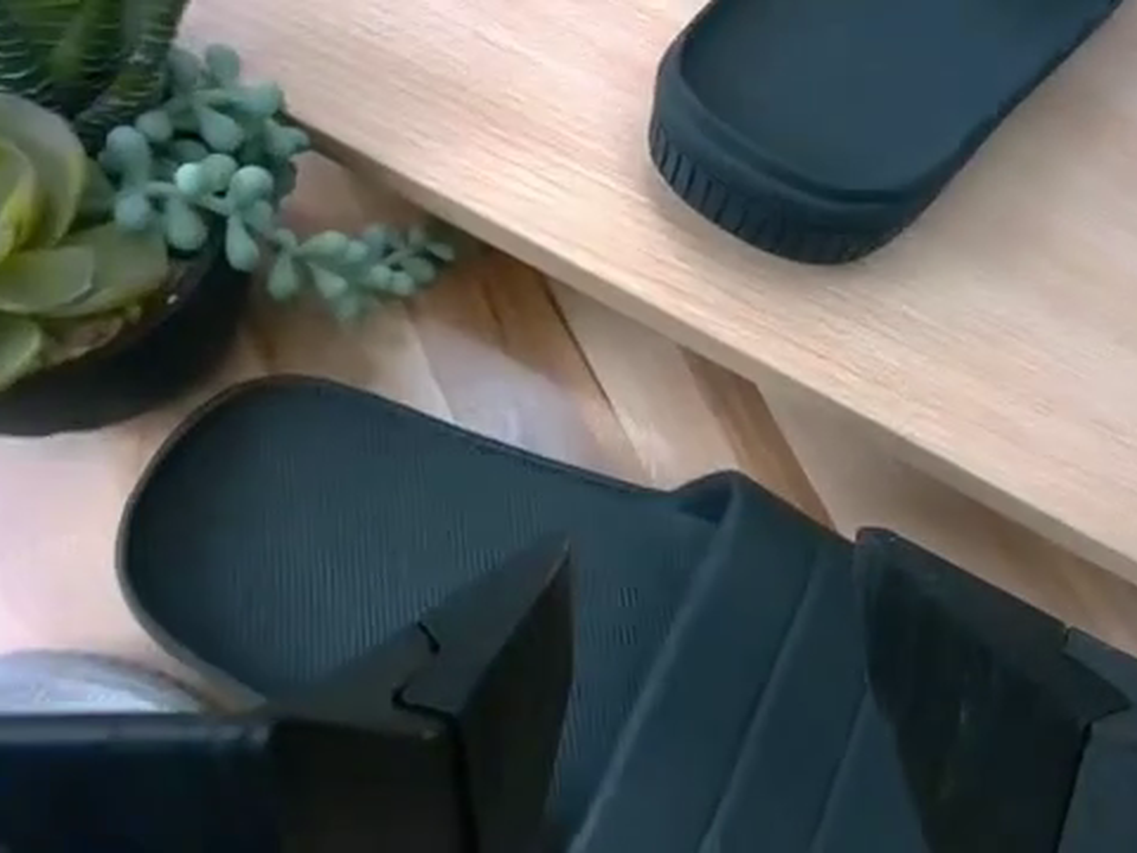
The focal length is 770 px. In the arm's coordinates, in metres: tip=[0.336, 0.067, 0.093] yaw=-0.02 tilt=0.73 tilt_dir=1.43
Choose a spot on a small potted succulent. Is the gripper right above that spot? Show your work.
Small potted succulent: pixel (95, 152)
Spot straight below the gripper: (670, 632)
Error right in the picture ≈ -0.128 m
Error up in the picture ≈ 0.091 m
Picture right, in the arm's axes = (cos(yaw), sin(yaw)) = (cos(-0.02), sin(-0.02)) = (1.000, -0.020)
Picture up, in the arm's axes = (-sin(yaw), cos(yaw)) = (0.020, 1.000)
Move = error right × picture right + error up × picture up = -0.128 × (1.000, -0.020) + 0.091 × (0.020, 1.000) = (-0.126, 0.094) m
Target = tip + move = (0.336, 0.067) + (-0.126, 0.094) = (0.210, 0.161) m
Length of the move = √((-0.126)² + 0.094²) = 0.157 m
Lined up (within 0.02 m)? 0.157 ≥ 0.02, so no
